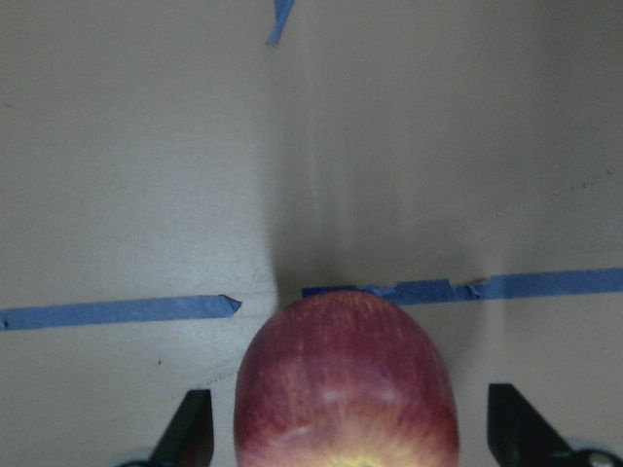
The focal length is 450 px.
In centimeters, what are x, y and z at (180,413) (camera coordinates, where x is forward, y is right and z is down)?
(12.8, -3.8, 5.1)

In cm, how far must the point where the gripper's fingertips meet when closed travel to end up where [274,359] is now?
4.2

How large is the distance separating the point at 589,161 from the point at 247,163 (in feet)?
0.42

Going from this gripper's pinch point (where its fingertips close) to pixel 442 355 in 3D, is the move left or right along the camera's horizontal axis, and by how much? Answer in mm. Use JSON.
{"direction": "right", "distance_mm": 41}

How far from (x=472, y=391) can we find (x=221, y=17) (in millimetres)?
177

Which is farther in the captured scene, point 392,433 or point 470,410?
point 470,410

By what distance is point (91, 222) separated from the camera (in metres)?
0.18

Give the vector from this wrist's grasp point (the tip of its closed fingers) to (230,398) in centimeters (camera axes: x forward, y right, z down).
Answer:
(3.7, -4.8, 1.4)

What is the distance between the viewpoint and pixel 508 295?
178mm

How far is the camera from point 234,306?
188 millimetres

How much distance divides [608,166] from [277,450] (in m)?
0.15

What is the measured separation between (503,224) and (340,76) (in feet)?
0.27

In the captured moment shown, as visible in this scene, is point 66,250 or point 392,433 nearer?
point 392,433

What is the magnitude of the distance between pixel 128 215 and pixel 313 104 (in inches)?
3.42

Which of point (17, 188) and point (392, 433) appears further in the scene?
point (17, 188)

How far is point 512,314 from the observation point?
18.0 centimetres

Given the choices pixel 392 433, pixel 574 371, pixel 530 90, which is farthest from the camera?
pixel 574 371

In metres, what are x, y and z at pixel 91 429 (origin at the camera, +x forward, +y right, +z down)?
(0.207, -0.102, 0.090)

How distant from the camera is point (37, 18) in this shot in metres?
0.17

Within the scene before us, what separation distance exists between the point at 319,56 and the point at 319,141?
3.0cm

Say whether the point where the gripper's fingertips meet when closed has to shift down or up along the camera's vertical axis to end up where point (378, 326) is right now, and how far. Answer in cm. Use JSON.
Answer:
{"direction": "up", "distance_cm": 2.9}

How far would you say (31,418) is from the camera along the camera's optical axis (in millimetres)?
208

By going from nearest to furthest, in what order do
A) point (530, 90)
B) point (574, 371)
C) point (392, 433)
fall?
point (392, 433) < point (530, 90) < point (574, 371)

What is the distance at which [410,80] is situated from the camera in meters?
0.16

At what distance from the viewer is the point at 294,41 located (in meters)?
0.17

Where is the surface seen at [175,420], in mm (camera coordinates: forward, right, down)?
(124, -38, 51)

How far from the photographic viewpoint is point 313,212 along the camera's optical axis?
6.97 inches
